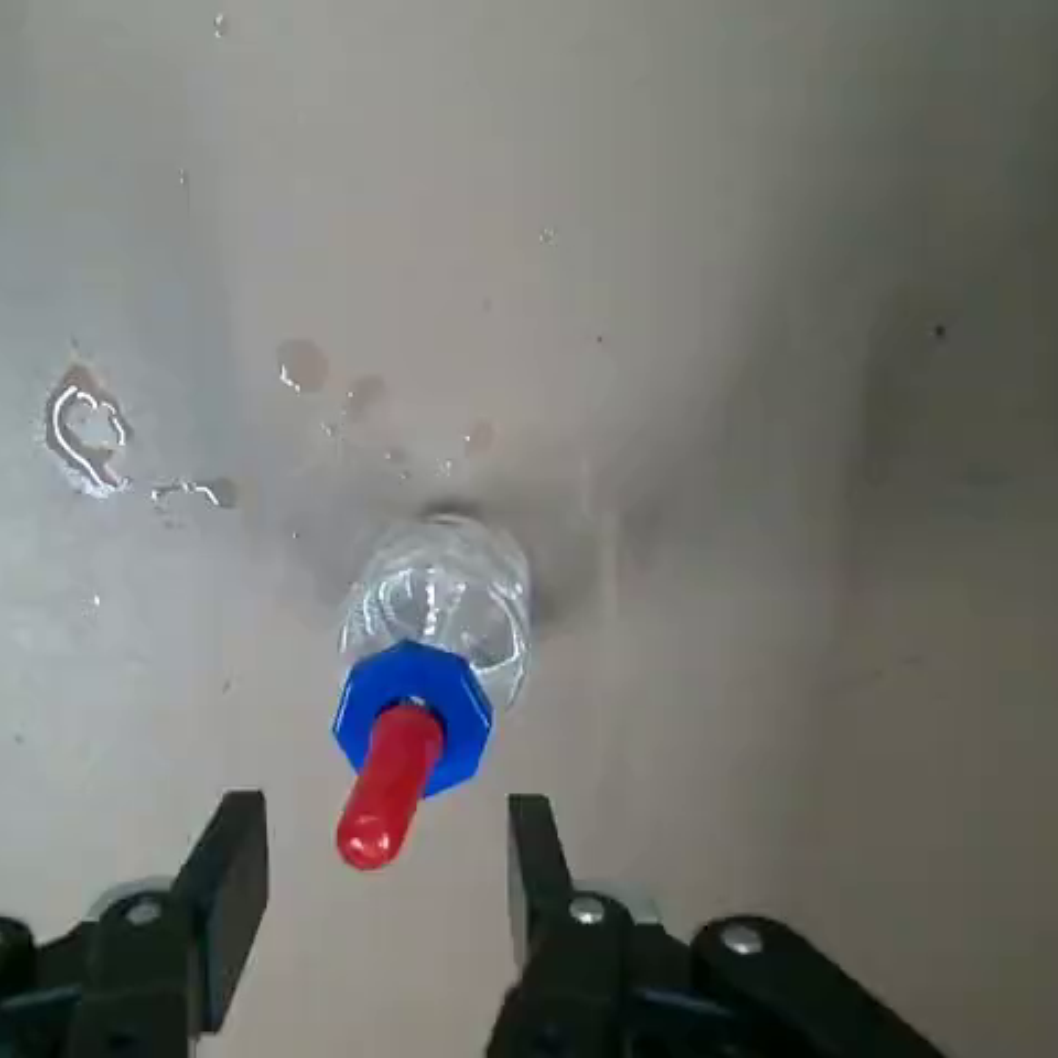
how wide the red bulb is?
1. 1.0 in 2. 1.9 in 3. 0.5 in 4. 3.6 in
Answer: 3
